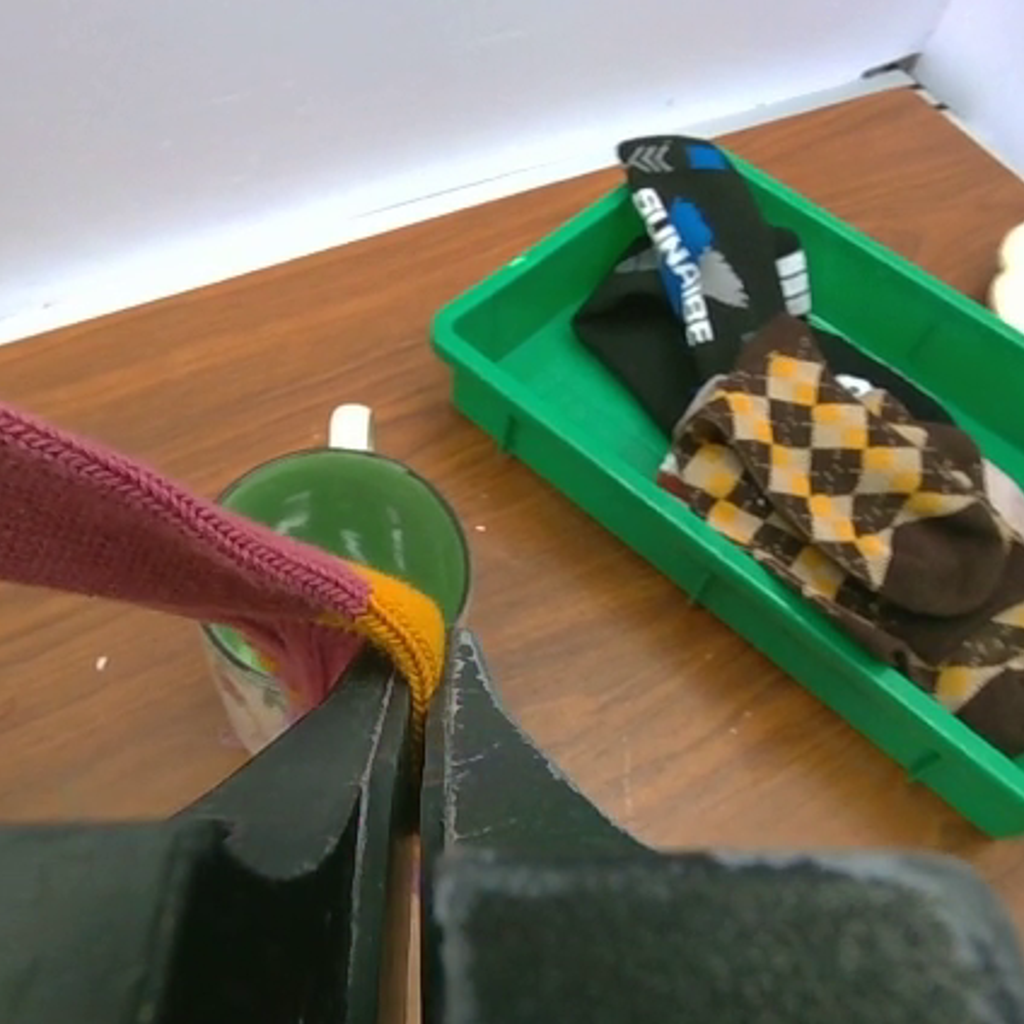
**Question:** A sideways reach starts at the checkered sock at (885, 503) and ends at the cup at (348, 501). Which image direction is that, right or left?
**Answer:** Left.

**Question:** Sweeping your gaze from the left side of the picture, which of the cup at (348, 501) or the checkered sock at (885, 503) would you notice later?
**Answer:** The checkered sock.

